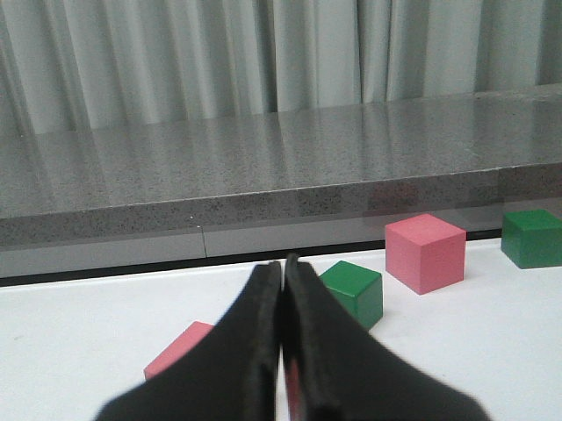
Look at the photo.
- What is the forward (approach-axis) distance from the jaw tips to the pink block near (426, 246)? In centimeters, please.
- The pink block near (426, 246) is 29.3 cm ahead.
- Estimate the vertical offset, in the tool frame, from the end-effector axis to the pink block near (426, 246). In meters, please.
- Move the gripper 0.132 m down.
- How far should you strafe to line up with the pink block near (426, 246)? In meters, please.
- For the pink block near (426, 246): 0.151 m right.
